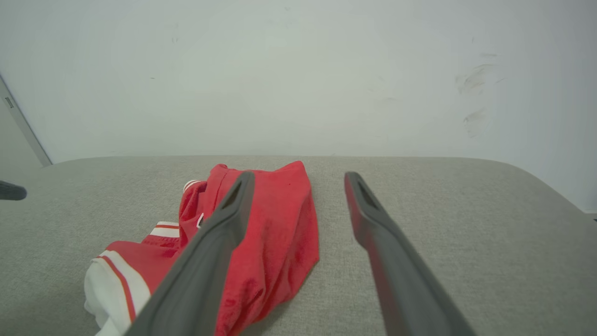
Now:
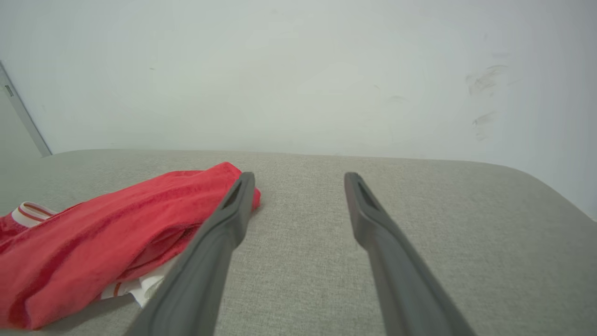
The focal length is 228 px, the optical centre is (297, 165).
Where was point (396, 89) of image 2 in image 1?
[388, 90]
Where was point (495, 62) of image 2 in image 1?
[482, 61]
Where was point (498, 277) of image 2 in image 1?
[487, 265]
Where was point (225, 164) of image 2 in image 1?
[221, 166]
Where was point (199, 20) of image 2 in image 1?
[196, 29]
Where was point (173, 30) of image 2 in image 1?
[170, 40]
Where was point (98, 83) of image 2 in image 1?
[98, 93]
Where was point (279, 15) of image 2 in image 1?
[273, 23]
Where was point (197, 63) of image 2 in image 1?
[194, 71]
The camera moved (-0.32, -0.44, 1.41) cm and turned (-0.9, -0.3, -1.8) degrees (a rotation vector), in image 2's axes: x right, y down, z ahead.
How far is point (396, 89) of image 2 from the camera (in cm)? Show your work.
Same point in image 1: (388, 90)
Lens distortion: small
Without the rotation = (388, 90) rotated by (0.9, 0.3, 1.8) degrees = (392, 89)
Disparity in x = 392 - 396 = -4 px, too small to triangulate
Estimated depth ~ 54.7 cm
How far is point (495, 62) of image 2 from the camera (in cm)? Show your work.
Same point in image 1: (482, 61)
Lens distortion: too large to triangulate
Estimated depth ~ 48.4 cm
